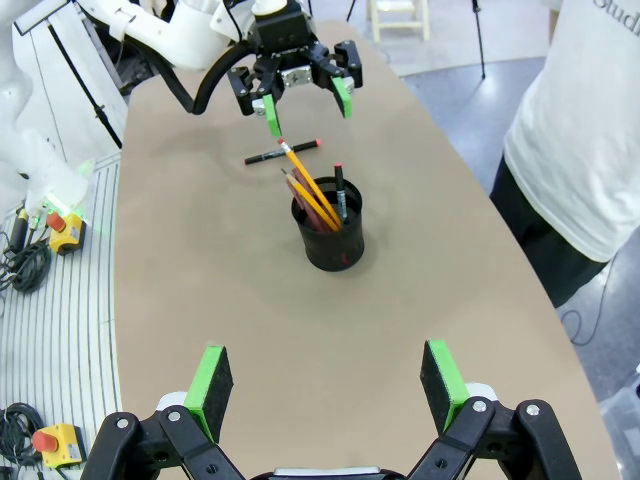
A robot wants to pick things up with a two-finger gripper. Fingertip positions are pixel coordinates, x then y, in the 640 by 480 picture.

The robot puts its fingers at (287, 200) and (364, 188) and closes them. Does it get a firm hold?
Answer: Yes

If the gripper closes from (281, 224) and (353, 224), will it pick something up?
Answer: No

